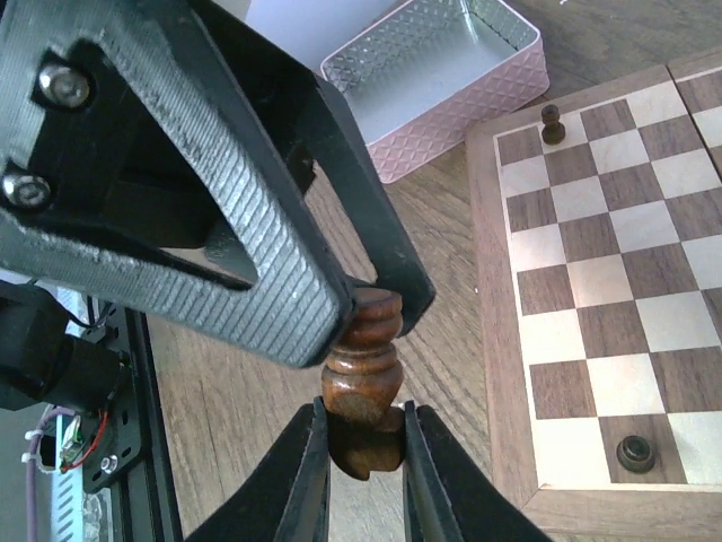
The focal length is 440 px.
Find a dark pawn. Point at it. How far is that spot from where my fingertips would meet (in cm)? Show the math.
Where the fingertips would meet: pixel (366, 430), depth ≈ 9.5 cm
Dark pawn: pixel (555, 132), depth ≈ 31.0 cm
Forward = object depth − fingertip depth = 31.0 − 9.5 = 21.5 cm
Right of the fingertips ≈ 13.8 cm
Down from the fingertips ≈ -13.2 cm
Straight-line distance = √(forward² + right² + down²) = √(21.5² + 13.8² + (-13.2)²) = 28.8 cm
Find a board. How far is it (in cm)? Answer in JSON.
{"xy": [598, 225], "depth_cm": 27.1}
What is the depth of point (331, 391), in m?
0.082
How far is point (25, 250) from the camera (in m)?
0.083
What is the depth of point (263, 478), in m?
0.062
